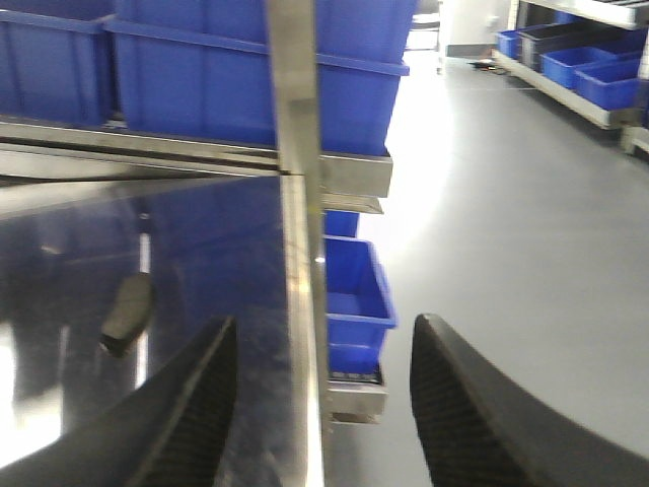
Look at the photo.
Operator: Tell me if pixel x=21, y=348 is nearer to the camera than 0.2 meters.
Robot: No
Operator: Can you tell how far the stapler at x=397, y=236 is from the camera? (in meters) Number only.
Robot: Not visible
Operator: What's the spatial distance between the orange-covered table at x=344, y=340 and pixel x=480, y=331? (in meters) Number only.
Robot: Not in this picture
